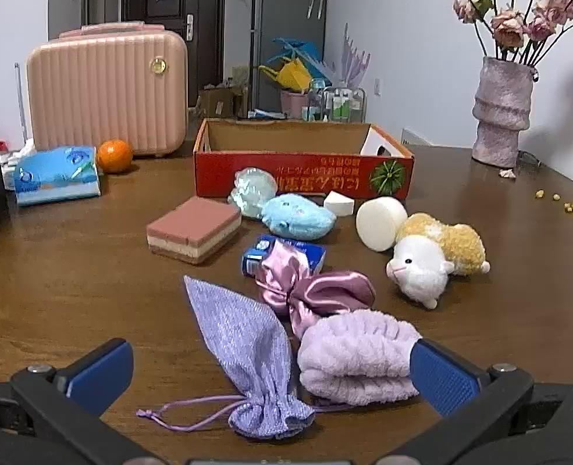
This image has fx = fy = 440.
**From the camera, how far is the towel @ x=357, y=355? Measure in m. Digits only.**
0.283

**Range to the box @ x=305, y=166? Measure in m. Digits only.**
0.627

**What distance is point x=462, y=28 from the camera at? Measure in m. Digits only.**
1.341

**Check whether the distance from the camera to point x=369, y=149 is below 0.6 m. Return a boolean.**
false

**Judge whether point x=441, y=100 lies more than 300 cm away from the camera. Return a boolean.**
false

